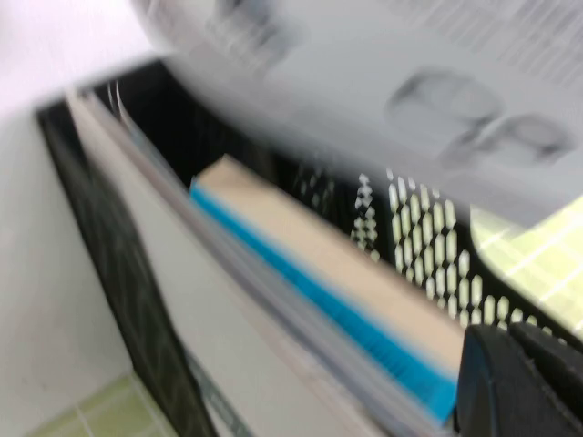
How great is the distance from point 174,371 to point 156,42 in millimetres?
201

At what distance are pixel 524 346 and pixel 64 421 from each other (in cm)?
47.4

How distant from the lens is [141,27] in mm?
310

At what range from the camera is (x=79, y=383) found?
48.0cm

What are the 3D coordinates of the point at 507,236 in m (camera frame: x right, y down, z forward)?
(0.231, 0.013, 0.601)

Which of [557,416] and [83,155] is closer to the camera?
[557,416]

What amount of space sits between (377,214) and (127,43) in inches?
10.12

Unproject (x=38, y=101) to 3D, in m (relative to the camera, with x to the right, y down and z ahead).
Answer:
(-0.137, -0.066, 0.301)

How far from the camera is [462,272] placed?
44.5cm

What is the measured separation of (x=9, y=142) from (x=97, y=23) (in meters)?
0.082

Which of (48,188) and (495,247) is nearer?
(48,188)

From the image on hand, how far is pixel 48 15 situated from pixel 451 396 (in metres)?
0.257

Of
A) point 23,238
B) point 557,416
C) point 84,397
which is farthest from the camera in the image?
point 84,397

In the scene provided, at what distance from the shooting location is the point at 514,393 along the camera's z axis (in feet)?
0.279

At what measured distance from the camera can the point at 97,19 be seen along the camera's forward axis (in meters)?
0.291

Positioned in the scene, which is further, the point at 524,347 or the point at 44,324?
the point at 44,324

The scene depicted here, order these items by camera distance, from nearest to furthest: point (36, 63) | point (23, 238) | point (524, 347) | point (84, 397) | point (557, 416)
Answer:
point (557, 416) → point (524, 347) → point (36, 63) → point (23, 238) → point (84, 397)

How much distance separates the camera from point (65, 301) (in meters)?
0.411

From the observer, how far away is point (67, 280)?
400 millimetres

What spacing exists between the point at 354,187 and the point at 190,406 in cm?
22.5

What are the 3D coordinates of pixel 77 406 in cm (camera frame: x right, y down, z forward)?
(-18.9, 16.1, 49.2)

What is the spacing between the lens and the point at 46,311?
40.7cm

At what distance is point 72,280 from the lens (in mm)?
403
